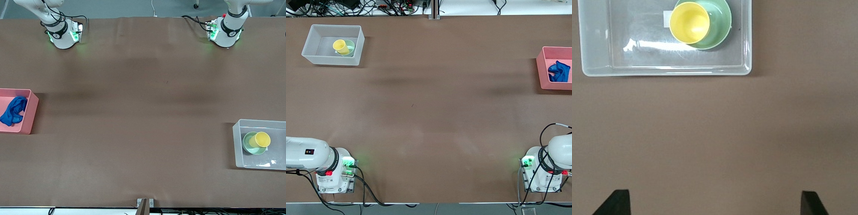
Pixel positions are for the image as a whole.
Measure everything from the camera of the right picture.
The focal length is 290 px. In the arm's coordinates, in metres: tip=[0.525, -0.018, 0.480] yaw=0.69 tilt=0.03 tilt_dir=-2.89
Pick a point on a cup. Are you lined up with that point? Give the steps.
Cup: pixel (689, 23)
Going straight down, the gripper lands at: (735, 110)
Gap right in the picture ≈ -0.081 m
Gap up in the picture ≈ 0.176 m
Picture right, in the arm's axes = (cos(yaw), sin(yaw)) = (cos(0.69), sin(0.69)) = (0.771, 0.637)
Picture up, in the arm's axes = (-sin(yaw), cos(yaw)) = (-0.637, 0.771)
Move = gap right * picture right + gap up * picture up = -0.081 * (0.771, 0.637) + 0.176 * (-0.637, 0.771) = (-0.175, 0.084) m
Goal = tip + move = (0.525, -0.018) + (-0.175, 0.084) = (0.350, 0.066) m
Distance to move = sqrt((-0.175)^2 + 0.084^2) = 0.194 m
Lined up (within 0.02 m)? 0.194 >= 0.02, so no
